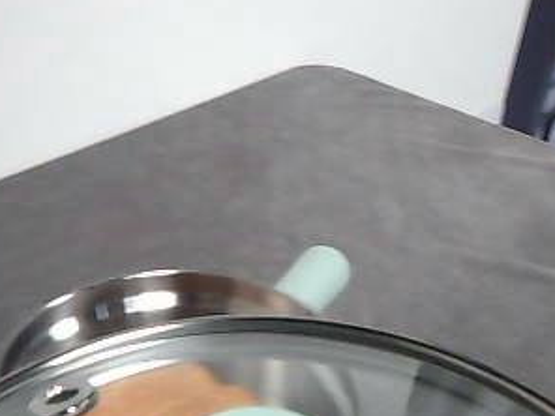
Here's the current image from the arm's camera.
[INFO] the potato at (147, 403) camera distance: 17.1 centimeters
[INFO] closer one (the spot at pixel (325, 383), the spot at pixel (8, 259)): The spot at pixel (325, 383)
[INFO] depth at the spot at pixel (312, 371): 18.4 centimeters
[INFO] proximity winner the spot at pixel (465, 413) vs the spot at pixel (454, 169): The spot at pixel (465, 413)
